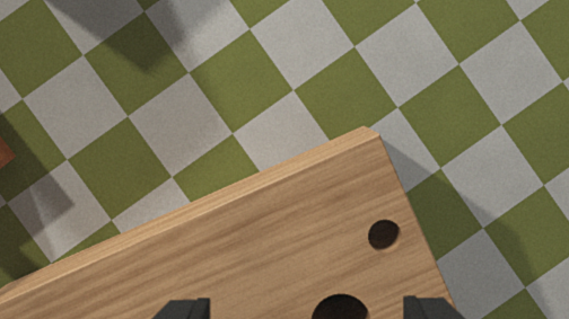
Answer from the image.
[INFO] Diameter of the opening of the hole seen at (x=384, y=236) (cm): 1.0
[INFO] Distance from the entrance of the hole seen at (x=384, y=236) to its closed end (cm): 1.5
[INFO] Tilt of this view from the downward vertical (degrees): 6
